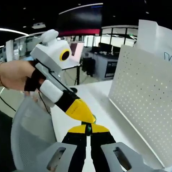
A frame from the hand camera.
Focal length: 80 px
> I need the actual distance from point (108, 36) to point (45, 117), not the on-screen one. [m] Number only.
5.150
> how far point (58, 134) from point (93, 77)
[m] Number only.
2.467
> Is point (93, 77) less than 1 m away from where the picture was taken? (Y/N)
N
> depth of point (113, 131)
[m] Number only.
0.307
> Find the depth of point (101, 65). [m] Number only.
2.372
> What distance is point (88, 105) from the camera at in m? Number only.
0.457
> Given point (58, 134) and point (108, 36), return the one farther from the camera.
point (108, 36)
> Tell me the distance from the viewpoint to point (45, 117). [m] Number only.
0.312
